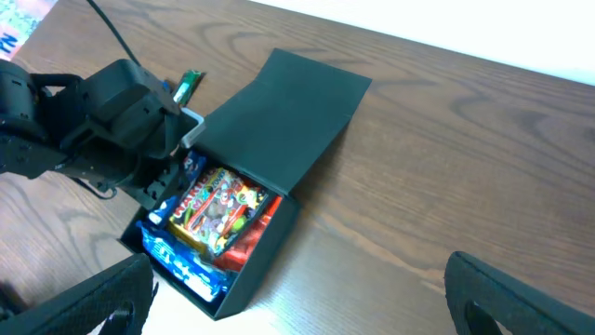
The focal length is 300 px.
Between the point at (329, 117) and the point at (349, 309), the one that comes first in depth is the point at (349, 309).
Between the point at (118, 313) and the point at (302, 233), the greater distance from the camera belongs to the point at (302, 233).
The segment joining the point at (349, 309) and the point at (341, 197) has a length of 15.5 cm.
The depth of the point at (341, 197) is 45.7 cm.
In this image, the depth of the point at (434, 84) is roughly 47.7 cm.
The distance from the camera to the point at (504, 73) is 45.4 cm.
